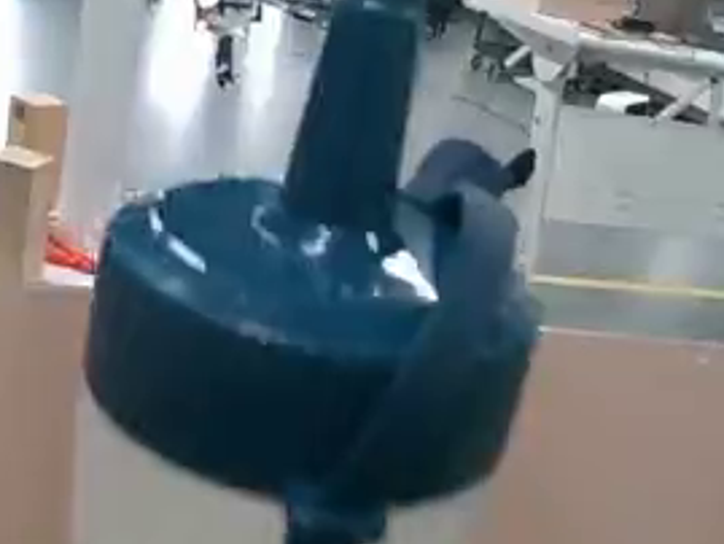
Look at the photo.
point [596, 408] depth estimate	48.1 cm
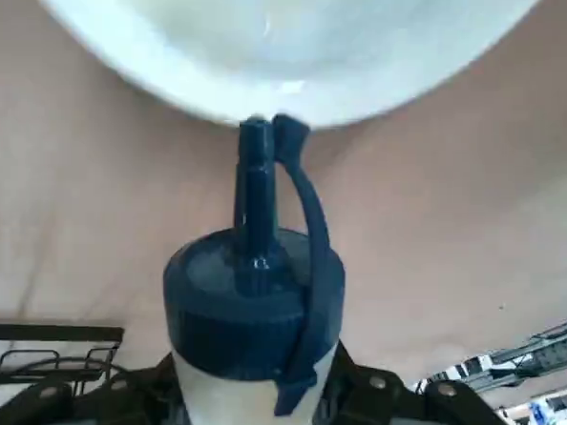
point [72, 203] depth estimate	21.1 cm
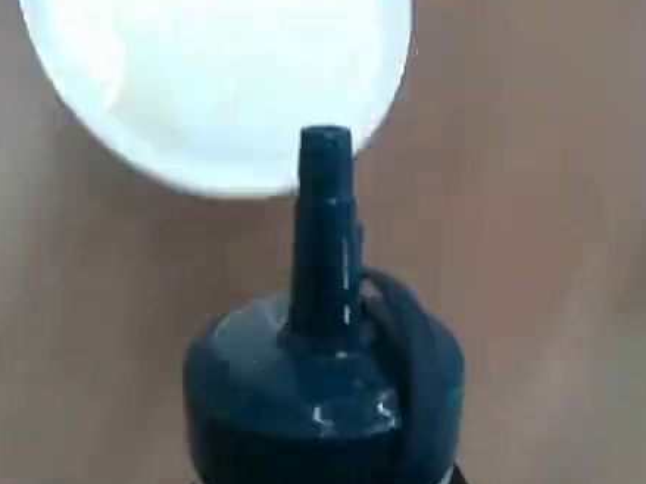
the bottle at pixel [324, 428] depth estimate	8.4 cm
